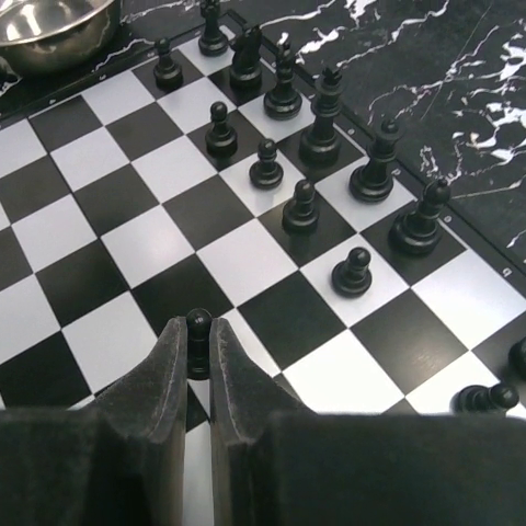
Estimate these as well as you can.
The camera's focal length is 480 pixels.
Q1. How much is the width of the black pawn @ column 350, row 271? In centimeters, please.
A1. 1.6 cm

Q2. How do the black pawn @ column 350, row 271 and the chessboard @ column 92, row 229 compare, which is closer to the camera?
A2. The black pawn

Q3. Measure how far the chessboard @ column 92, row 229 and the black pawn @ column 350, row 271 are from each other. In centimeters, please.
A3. 11.5 cm

